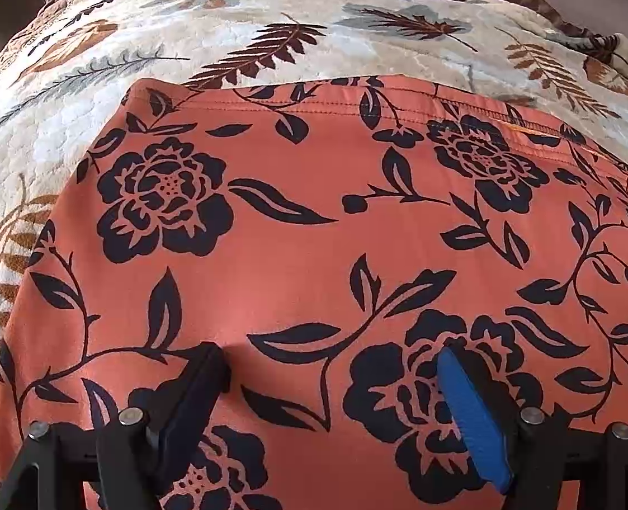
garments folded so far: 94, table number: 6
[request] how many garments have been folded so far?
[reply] 94 garments have been folded so far.
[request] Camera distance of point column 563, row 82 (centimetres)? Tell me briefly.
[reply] Depth: 27.4 cm.
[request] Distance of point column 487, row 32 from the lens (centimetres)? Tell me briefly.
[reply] Looks like 31.0 cm.
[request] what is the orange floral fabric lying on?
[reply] it's lying on a cream cover with a leaf print.
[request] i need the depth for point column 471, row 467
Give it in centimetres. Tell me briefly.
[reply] Approximately 9.1 cm.
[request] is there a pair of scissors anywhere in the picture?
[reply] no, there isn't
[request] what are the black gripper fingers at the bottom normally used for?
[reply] they're used for grabbing and holding things.
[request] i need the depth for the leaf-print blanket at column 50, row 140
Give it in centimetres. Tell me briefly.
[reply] Around 19.9 cm.
